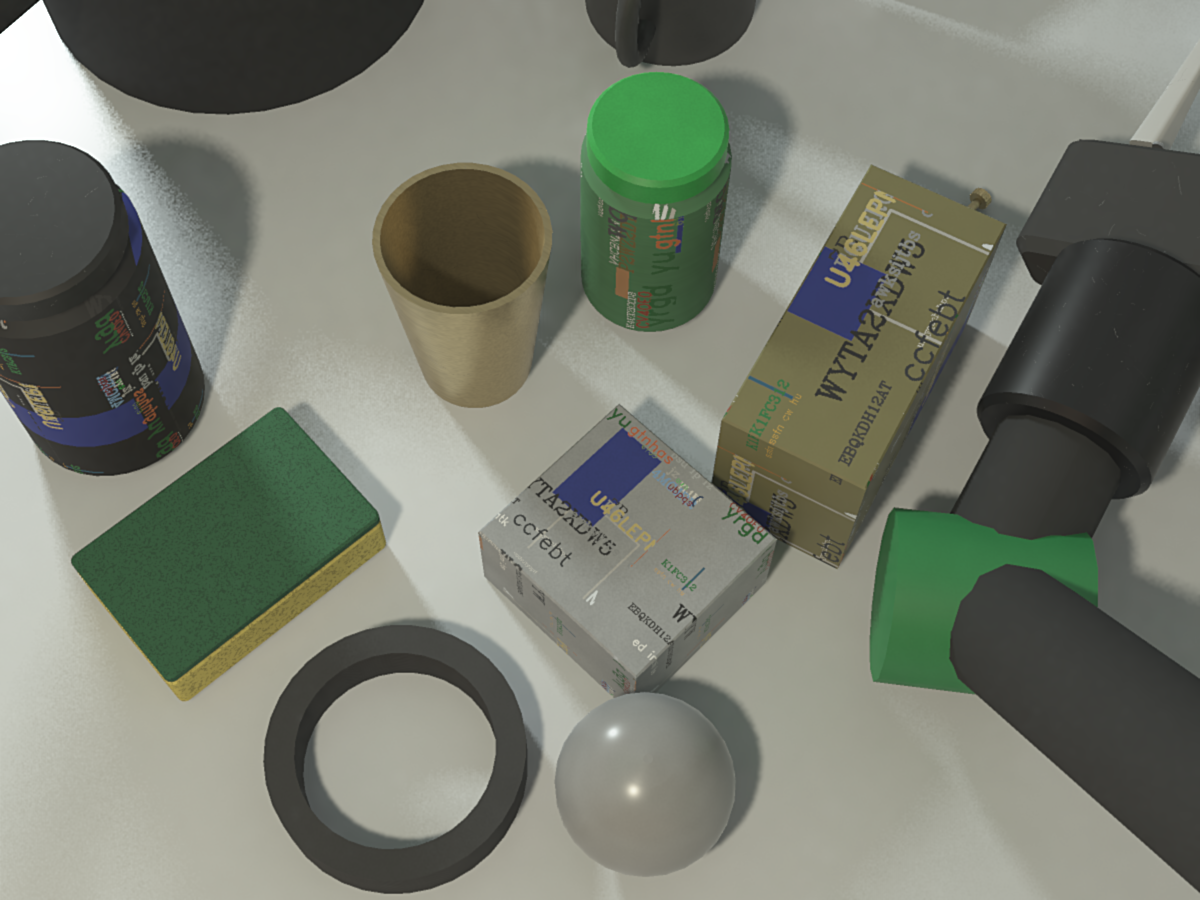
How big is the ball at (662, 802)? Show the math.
Physical size ≈ 6.5 cm
Opposite edges: (581, 721), (709, 849)
Size in the image = √((709 - 581)² + (849 - 721)²) = 181 px
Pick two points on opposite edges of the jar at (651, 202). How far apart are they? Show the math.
Physical size ≈ 5.8 cm
Opposite edges: (581, 202), (726, 202)
Size in the image = 726 - 581 = 145 px
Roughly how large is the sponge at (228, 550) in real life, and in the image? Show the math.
Physical size ≈ 10.4 cm
Opposite edges: (124, 632), (336, 467)
Size in the image = √((336 - 124)² + (632 - 467)²) = 269 px
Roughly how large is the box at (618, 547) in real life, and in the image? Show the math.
Physical size ≈ 9.3 cm
Opposite edges: (541, 474), (712, 635)
Size in the image = √((712 - 541)² + (635 - 474)²) = 235 px
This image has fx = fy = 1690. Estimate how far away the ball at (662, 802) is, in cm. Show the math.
Distance = focal length × physical size / size in the image = 1690 × 6.5 / 181 = 60.7 cm
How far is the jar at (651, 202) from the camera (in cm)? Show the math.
Distance = focal length × physical size / size in the image = 1690 × 5.8 / 145 = 67.6 cm
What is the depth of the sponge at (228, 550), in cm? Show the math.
Distance = focal length × physical size / size in the image = 1690 × 10.4 / 269 = 65.3 cm
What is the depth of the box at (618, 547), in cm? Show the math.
Distance = focal length × physical size / size in the image = 1690 × 9.3 / 235 = 66.9 cm
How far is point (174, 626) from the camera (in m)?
0.650
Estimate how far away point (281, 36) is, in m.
0.754
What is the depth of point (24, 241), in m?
0.596
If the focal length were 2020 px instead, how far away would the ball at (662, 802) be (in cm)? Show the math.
Distance = focal length × physical size / size in the image = 2020 × 6.5 / 181 = 72.5 cm
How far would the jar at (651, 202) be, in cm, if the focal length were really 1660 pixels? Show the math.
Distance = focal length × physical size / size in the image = 1660 × 5.8 / 145 = 66.4 cm
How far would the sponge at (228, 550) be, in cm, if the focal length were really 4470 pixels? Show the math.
Distance = focal length × physical size / size in the image = 4470 × 10.4 / 269 = 172.8 cm
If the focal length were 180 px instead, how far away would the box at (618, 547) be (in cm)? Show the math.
Distance = focal length × physical size / size in the image = 180 × 9.3 / 235 = 7.1 cm
